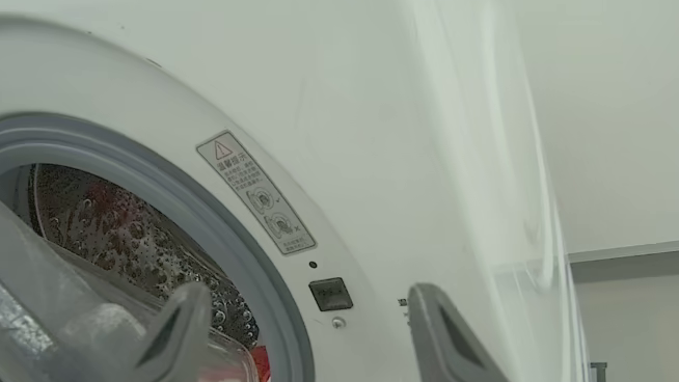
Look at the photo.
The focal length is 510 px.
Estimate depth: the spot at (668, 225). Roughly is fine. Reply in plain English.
It's about 80 cm away.
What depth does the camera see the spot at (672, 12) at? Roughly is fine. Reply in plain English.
About 68 cm from the camera.
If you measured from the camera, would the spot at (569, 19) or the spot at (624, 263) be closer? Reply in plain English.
The closer one is the spot at (569, 19).
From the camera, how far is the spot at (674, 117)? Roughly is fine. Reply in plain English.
73 cm, roughly.
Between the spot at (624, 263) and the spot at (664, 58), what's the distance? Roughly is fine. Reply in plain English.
My estimate is 36 cm.
